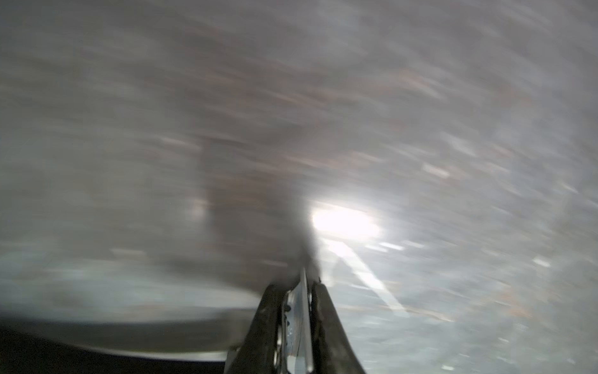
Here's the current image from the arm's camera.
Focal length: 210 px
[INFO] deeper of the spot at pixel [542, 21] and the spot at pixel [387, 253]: spot at pixel [387, 253]
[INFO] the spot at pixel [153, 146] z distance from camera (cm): 6.1
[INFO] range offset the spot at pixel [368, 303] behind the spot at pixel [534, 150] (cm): 2.7
